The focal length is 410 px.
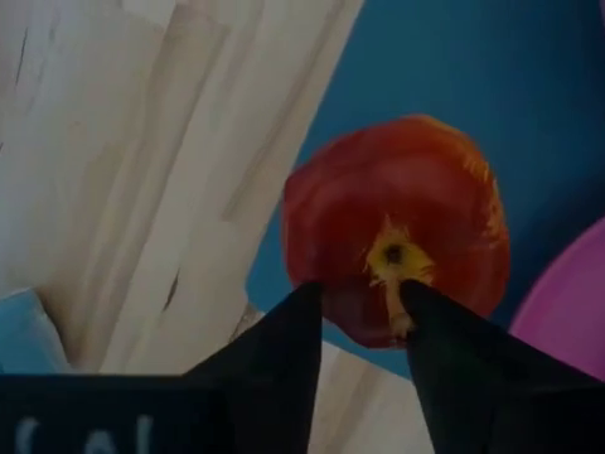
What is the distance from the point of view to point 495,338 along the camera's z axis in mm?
69

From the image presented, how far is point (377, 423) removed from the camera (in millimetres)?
214

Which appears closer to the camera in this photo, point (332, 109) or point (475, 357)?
point (475, 357)

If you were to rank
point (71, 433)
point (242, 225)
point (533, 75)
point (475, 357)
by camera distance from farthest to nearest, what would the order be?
1. point (242, 225)
2. point (533, 75)
3. point (475, 357)
4. point (71, 433)

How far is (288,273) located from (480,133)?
11.1 cm

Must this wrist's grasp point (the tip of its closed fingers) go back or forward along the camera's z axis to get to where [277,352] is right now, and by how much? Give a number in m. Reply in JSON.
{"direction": "back", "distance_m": 0.041}

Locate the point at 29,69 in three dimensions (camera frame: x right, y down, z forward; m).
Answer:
(-0.129, -0.074, 0.202)

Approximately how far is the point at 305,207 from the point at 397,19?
0.350 ft

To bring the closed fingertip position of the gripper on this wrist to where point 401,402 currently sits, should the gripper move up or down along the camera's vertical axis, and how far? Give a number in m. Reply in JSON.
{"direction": "down", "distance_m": 0.072}

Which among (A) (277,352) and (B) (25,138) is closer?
(A) (277,352)

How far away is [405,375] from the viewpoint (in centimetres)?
20.5

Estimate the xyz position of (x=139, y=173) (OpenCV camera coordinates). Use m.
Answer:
(-0.079, -0.026, 0.204)

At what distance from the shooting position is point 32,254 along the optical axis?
0.732 feet

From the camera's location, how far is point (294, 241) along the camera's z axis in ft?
0.39

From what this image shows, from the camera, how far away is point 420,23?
169 mm

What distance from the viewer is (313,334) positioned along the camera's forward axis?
83mm

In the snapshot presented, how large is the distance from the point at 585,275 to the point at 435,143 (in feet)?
0.38

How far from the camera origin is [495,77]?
16.8 cm

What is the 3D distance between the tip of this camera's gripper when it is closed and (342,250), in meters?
0.02

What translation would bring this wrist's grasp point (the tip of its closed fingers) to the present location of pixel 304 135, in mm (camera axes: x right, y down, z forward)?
(-17, -62, 79)

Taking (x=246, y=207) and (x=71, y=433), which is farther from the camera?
(x=246, y=207)

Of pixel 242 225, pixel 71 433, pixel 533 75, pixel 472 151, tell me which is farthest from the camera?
pixel 242 225

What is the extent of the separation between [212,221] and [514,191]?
5.60 inches

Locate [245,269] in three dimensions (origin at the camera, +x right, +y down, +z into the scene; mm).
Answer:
(-28, 21, 206)

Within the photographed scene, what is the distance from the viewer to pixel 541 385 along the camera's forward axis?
0.05 meters

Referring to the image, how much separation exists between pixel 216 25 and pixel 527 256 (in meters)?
0.17
